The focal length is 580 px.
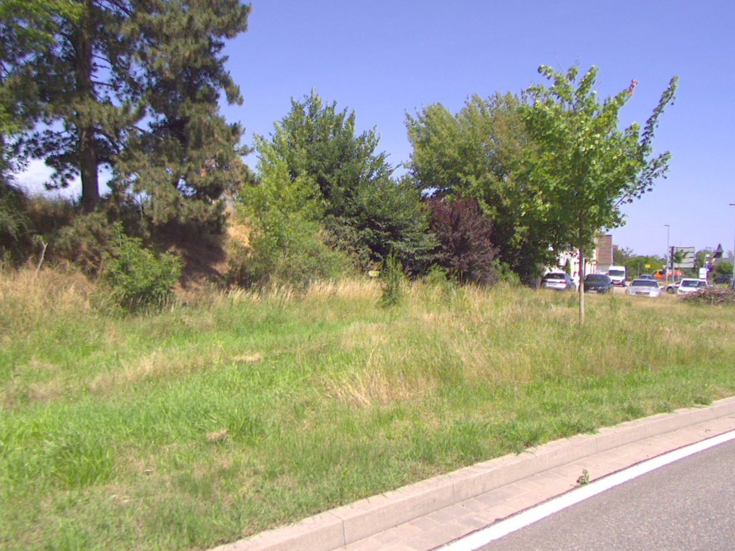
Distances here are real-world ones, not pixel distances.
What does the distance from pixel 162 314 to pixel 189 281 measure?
4127mm

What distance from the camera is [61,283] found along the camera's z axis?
11370 millimetres

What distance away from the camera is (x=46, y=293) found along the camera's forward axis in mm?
10987

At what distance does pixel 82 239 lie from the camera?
12502 mm

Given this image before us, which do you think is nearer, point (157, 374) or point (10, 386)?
point (10, 386)

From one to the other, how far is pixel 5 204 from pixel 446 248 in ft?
66.9

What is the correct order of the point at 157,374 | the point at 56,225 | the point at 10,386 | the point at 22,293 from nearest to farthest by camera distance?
the point at 10,386 → the point at 157,374 → the point at 22,293 → the point at 56,225

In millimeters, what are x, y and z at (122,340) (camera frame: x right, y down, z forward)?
(-4504, 1155, 10320)

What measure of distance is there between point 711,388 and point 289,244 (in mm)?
13637

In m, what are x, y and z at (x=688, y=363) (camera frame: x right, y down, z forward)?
(5.63, 1.50, 10.90)

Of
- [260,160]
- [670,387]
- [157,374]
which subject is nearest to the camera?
[157,374]

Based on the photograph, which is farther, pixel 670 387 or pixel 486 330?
pixel 486 330

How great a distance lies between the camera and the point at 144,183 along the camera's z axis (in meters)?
13.3

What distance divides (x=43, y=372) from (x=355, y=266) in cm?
1613

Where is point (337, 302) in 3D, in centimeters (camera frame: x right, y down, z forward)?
(-83, 69, 1558)

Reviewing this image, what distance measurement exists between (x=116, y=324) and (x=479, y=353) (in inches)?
264

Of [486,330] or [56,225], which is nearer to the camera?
[486,330]

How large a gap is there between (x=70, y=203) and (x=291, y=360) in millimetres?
10571

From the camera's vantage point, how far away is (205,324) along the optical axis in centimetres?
1195

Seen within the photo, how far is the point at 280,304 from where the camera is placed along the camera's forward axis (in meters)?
14.7

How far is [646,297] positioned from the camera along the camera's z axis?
30.2 meters

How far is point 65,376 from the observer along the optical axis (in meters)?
6.73

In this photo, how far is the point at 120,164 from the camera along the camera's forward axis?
1347 cm
